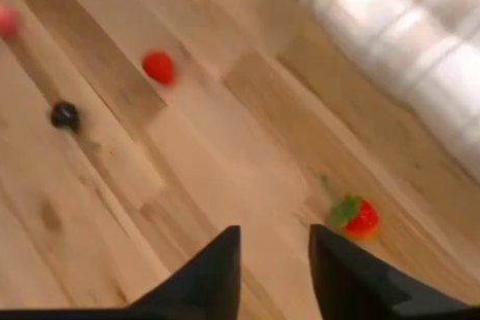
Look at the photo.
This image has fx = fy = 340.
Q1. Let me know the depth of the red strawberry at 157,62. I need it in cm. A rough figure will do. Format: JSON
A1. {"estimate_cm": 27}

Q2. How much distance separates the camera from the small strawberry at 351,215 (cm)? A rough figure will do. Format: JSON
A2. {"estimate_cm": 23}

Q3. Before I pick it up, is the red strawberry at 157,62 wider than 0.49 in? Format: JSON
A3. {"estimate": true}

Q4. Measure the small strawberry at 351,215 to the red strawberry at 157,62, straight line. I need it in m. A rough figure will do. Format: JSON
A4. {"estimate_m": 0.19}

